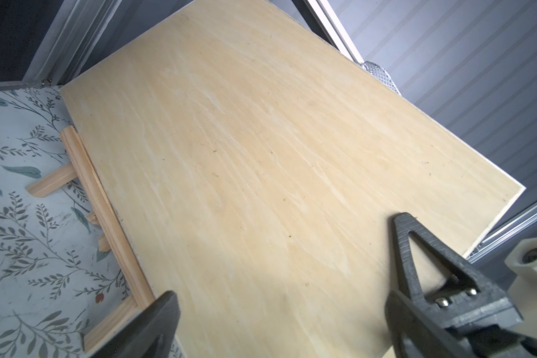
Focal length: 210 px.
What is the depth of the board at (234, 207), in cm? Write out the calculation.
True size ≈ 28.6 cm
Edges: (162, 293), (356, 65)
Apparent size = √((356 - 162)² + (293 - 65)²) = 299 px
Depth = focal length · true size / apparent size = 210 · 28.6 / 299 = 20.1 cm
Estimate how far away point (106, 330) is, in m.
0.205
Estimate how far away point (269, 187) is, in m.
0.198
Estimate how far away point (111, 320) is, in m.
0.207
